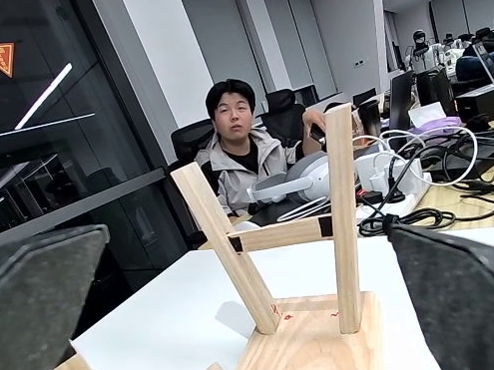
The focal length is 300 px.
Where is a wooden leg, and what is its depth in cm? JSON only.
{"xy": [338, 119], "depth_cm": 25.2}
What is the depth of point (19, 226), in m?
1.423
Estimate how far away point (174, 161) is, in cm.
190.2
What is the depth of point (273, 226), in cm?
32.1
